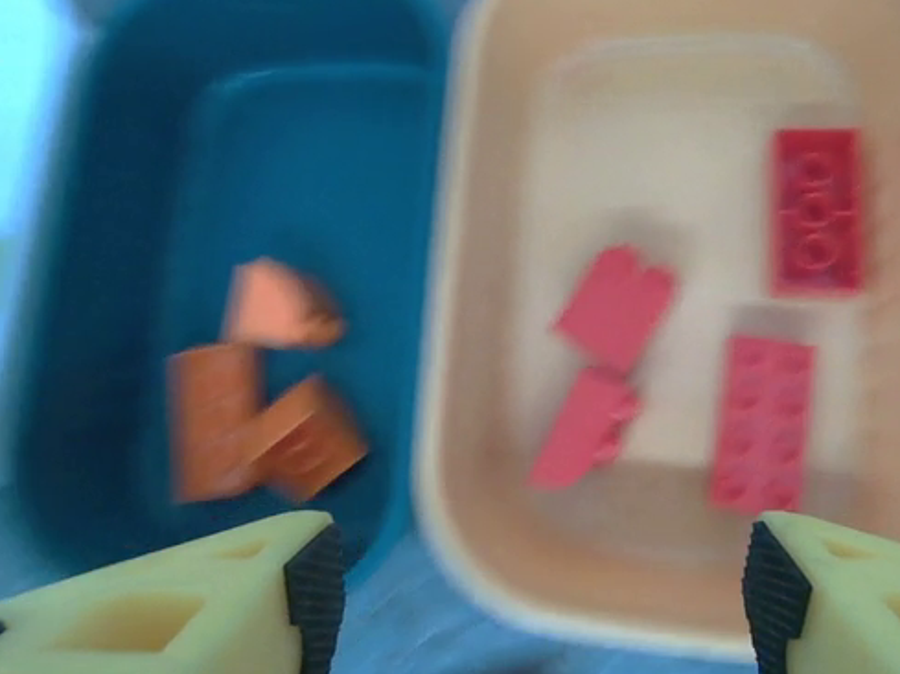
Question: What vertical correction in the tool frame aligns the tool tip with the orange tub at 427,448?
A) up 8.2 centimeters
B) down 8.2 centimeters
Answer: B) down 8.2 centimeters

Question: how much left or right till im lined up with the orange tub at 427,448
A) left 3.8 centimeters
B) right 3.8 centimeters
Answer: A) left 3.8 centimeters

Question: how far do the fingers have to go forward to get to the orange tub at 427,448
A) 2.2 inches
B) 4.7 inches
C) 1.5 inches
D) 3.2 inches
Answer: B) 4.7 inches

